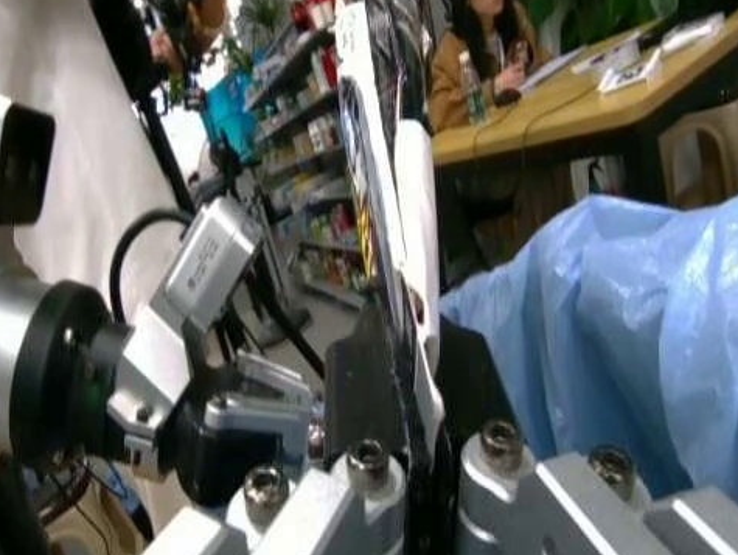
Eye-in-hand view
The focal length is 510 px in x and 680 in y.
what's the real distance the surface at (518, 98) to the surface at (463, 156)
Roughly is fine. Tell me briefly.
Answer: ~1 foot
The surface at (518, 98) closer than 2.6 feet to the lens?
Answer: no
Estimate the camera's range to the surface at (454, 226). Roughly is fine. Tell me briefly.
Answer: I'd estimate 7 feet.
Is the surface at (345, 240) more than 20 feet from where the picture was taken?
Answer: no
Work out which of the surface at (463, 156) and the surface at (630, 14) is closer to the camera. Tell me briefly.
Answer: Pretty sure it's the surface at (463, 156).
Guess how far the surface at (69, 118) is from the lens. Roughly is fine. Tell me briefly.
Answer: Depth: 2 feet.
